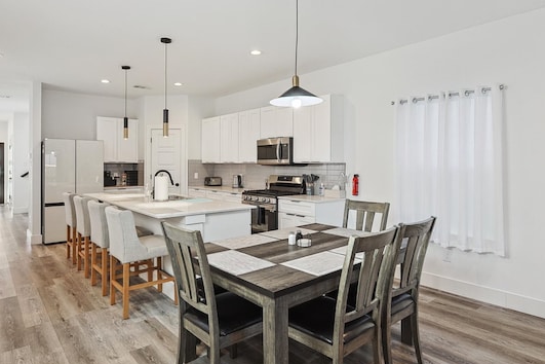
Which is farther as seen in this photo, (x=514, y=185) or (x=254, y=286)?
(x=514, y=185)

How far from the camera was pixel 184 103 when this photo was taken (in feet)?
22.3

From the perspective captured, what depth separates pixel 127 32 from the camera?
352 cm

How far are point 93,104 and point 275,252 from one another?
5945 mm

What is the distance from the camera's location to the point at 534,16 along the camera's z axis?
10.4 feet

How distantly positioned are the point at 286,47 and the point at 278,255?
8.92 feet

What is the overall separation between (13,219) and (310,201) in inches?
297

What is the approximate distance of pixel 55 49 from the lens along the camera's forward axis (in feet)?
13.3

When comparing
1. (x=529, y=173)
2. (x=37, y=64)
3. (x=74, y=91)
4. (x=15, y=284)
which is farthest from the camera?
(x=74, y=91)

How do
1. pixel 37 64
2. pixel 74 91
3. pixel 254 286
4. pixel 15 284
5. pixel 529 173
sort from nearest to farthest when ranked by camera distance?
pixel 254 286
pixel 529 173
pixel 15 284
pixel 37 64
pixel 74 91

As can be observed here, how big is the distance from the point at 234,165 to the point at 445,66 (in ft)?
13.6

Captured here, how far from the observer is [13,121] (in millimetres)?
9290

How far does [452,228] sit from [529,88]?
148 cm

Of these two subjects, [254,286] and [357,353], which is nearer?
[254,286]

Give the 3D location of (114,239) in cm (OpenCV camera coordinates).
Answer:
(-145, 52, 323)

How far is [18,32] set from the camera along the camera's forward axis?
137 inches

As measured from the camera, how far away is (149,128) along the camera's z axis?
680 cm

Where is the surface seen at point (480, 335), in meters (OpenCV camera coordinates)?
(1.64, 1.21, 2.90)

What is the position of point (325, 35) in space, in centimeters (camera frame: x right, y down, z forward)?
(56, -154, 371)

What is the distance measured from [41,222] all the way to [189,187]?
2528 mm

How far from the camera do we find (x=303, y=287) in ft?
5.92

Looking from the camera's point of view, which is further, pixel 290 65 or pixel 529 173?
pixel 290 65

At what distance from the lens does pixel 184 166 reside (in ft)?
22.5
